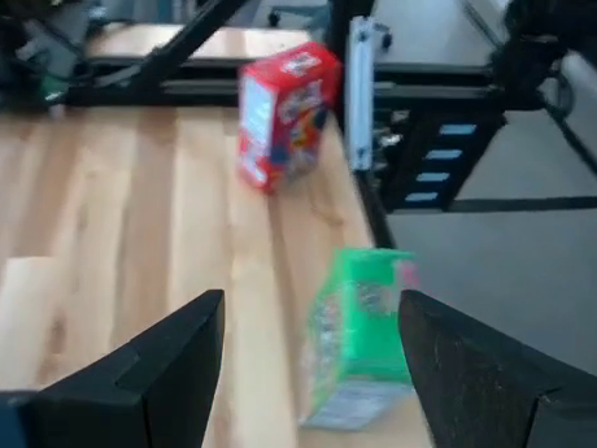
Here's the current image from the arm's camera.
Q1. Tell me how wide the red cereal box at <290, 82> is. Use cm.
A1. 8.1

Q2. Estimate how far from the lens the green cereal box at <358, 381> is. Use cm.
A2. 21.1

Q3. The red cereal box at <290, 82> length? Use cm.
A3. 12.4

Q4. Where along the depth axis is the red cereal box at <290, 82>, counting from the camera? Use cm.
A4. 33.3

